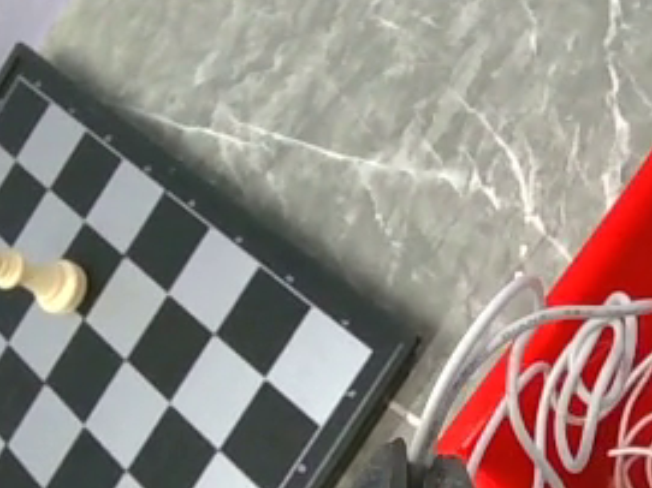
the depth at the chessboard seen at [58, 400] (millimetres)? 450 mm
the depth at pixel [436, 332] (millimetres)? 373 mm
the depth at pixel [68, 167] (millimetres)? 498 mm
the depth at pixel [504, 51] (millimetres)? 398 mm
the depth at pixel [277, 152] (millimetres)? 451 mm
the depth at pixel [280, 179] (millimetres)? 445 mm
